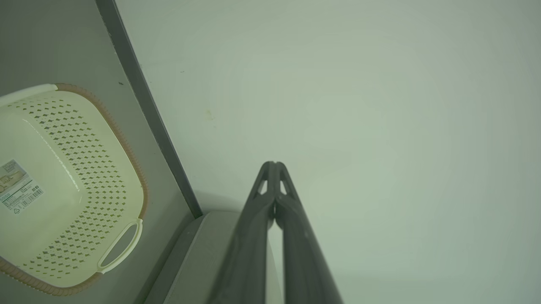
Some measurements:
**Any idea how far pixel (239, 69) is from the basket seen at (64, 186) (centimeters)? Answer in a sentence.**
The distance is about 48.3 cm.

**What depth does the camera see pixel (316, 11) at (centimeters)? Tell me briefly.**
About 45.2 cm.

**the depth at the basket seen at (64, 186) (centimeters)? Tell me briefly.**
41.1 cm or so.

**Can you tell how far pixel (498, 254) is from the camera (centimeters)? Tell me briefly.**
Depth: 74.3 cm.

